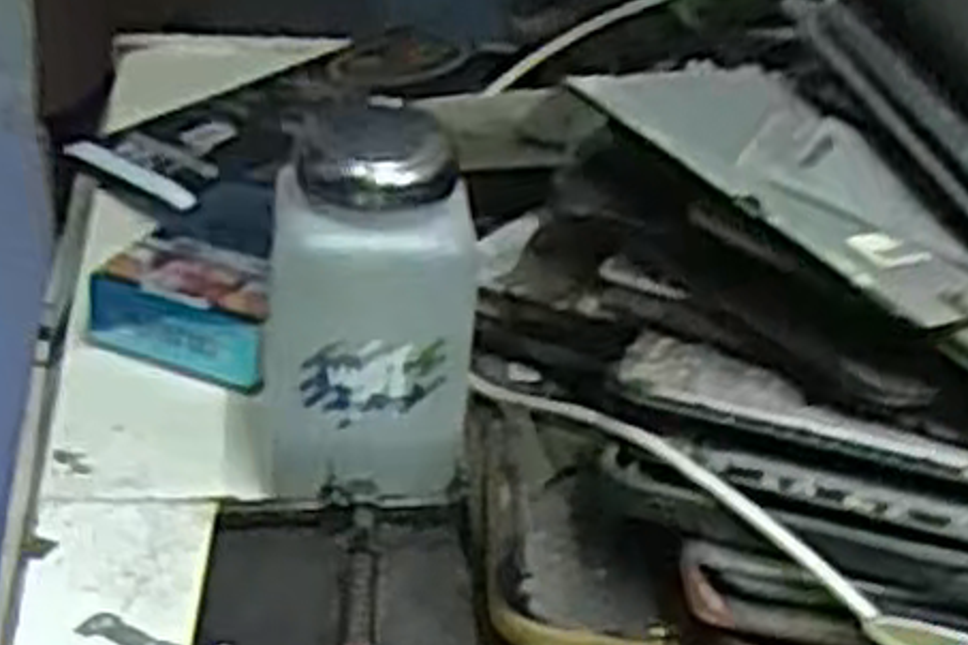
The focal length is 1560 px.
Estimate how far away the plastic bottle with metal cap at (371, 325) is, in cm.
41.1
